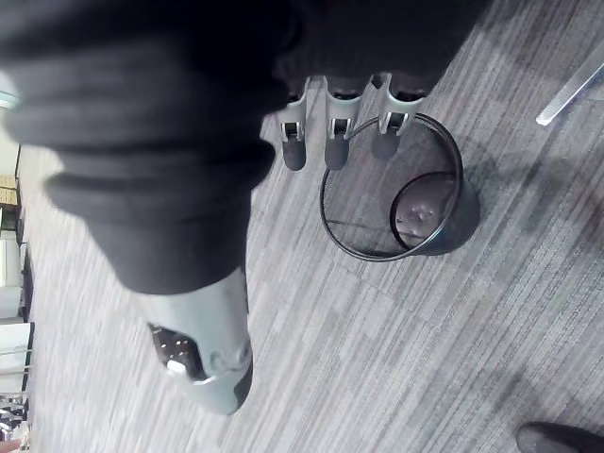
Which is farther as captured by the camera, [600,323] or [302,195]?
[302,195]

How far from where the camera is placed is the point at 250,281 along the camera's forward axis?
975 millimetres

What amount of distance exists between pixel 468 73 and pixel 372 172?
27.1 centimetres

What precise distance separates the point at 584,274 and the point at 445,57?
0.585 m

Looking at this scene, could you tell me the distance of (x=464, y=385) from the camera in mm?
538

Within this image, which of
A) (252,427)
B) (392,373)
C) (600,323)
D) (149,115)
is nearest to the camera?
(149,115)

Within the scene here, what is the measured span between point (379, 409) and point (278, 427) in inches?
12.83

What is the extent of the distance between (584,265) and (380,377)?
1.393ft

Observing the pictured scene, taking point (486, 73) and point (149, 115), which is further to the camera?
point (486, 73)

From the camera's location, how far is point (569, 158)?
0.479 m

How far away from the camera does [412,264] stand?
2.061 feet

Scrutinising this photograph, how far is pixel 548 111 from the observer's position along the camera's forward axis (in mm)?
498

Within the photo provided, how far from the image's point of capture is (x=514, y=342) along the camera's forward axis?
499mm

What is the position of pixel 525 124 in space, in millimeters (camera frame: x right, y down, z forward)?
(423, -205, 522)

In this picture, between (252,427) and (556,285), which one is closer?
(556,285)

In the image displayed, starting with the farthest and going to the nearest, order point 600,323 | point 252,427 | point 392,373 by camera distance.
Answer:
point 252,427, point 392,373, point 600,323

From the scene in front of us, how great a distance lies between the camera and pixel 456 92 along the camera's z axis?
1.984ft

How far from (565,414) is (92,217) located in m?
0.673

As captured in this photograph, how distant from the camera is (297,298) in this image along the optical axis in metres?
0.824

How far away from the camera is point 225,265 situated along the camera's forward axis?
54 millimetres

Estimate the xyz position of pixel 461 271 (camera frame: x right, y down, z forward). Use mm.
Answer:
(331, 69, 567)

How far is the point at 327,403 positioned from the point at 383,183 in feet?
1.836

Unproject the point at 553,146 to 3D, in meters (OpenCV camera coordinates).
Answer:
(0.452, -0.155, 0.494)
